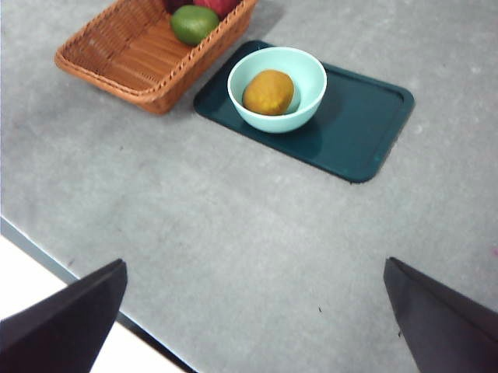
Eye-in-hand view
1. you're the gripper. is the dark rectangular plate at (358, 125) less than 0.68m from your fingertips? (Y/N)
Y
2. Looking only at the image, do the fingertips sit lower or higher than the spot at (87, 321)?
Higher
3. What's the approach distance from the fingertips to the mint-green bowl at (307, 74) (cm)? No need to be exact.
37cm
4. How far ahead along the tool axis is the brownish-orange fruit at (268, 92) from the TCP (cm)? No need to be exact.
34cm
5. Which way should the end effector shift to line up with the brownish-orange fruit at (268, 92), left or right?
Right
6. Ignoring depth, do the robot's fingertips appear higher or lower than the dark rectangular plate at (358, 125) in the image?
Lower
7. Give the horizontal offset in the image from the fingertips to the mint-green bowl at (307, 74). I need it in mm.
Right: 67mm
